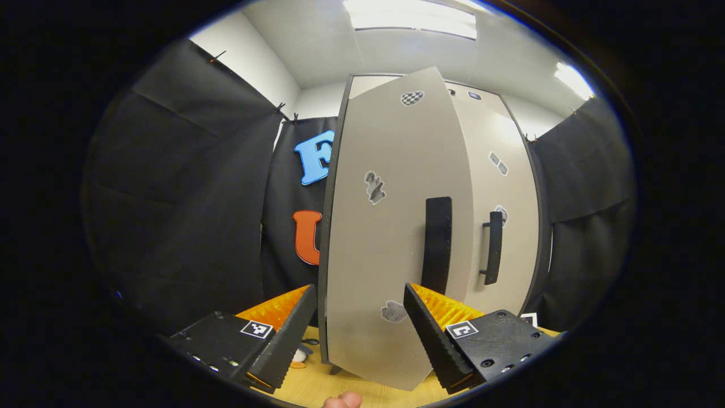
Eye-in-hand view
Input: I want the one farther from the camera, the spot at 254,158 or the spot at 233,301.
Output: The spot at 254,158.
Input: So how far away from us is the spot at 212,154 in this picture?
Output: About 0.433 m.
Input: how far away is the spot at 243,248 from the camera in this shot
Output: About 0.537 m.
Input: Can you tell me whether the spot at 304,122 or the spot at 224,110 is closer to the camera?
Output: The spot at 224,110.
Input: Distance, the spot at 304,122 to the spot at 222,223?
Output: About 0.631 m.
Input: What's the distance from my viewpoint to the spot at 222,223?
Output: About 0.479 m.
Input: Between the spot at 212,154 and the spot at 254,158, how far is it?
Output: About 0.189 m.
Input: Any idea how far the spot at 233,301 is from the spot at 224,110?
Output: About 0.802 m.
